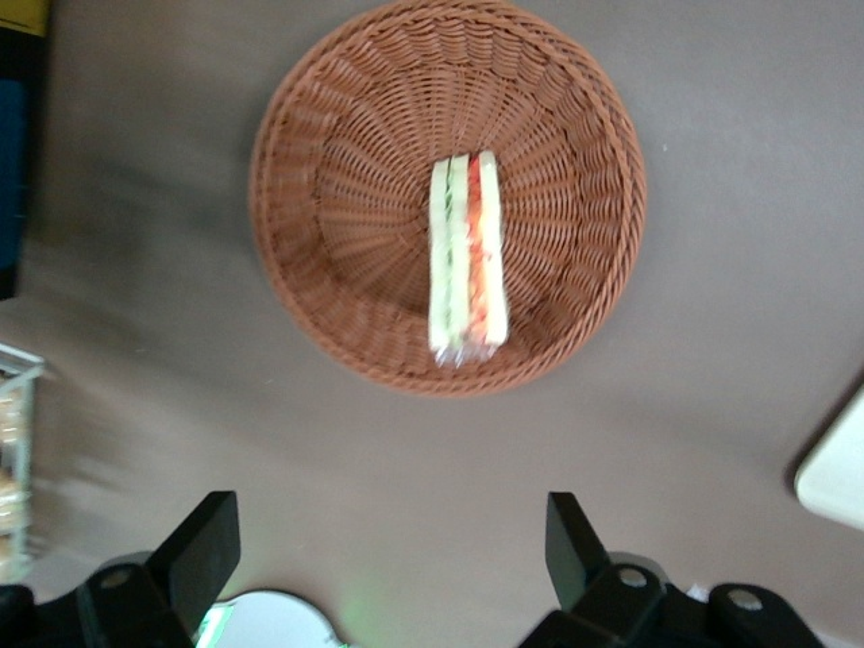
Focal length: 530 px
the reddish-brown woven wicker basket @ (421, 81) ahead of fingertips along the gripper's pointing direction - 27.0 centimetres
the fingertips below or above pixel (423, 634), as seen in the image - above
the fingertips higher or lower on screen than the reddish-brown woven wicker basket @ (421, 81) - lower
